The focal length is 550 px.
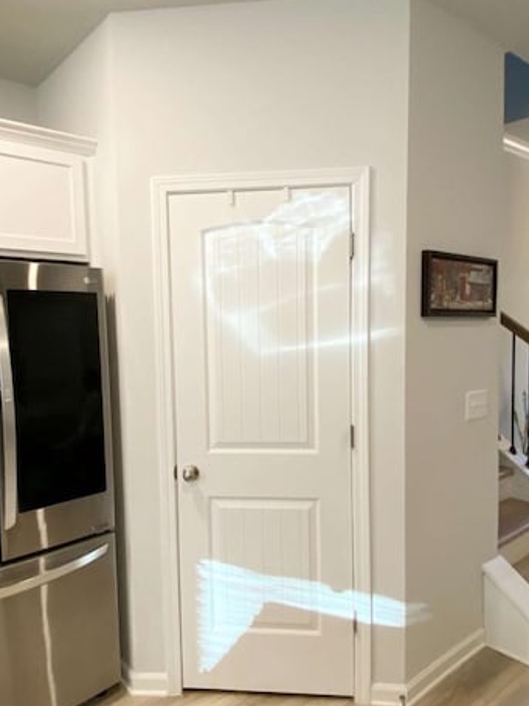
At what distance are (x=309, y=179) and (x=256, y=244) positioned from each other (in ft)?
1.02

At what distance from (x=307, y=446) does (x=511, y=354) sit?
7.88 feet

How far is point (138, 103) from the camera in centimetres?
213

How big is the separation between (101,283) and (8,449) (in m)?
0.71

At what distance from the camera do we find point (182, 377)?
2166mm

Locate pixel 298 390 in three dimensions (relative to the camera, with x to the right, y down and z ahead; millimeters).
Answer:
(127, 150, 2156)

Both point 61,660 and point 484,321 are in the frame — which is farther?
point 484,321

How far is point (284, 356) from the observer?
7.05ft

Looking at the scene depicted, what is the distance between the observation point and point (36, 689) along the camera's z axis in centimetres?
194

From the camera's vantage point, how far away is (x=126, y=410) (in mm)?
2195

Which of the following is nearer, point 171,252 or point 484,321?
point 171,252

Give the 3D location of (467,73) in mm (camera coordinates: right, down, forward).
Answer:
(834, -1156, 2358)

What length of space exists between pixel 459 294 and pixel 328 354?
66cm

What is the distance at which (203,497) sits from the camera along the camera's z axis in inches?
86.3

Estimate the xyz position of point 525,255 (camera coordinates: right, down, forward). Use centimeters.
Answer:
(189, -71, 413)

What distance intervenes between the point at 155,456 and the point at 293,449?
56cm

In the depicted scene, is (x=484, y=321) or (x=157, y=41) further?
(x=484, y=321)

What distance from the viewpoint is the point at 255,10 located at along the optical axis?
211cm

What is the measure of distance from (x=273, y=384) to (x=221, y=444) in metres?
0.33

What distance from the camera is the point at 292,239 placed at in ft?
6.96

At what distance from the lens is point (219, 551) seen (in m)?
2.21
